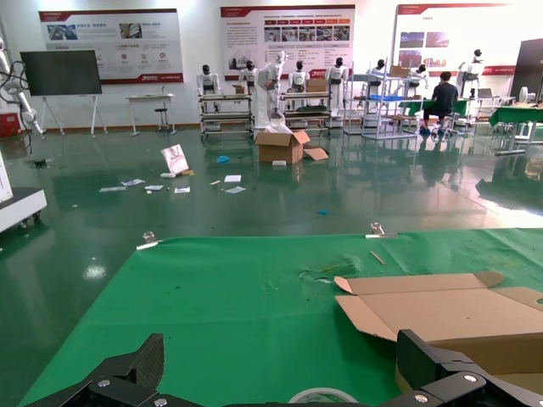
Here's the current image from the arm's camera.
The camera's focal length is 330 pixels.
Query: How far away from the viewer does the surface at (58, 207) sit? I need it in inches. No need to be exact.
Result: 115 in.
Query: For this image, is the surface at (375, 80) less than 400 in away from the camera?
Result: Yes.
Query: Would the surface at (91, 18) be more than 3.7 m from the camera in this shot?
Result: Yes.
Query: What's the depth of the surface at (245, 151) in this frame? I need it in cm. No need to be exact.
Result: 490 cm.
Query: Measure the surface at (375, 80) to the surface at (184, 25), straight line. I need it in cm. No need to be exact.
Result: 325 cm.
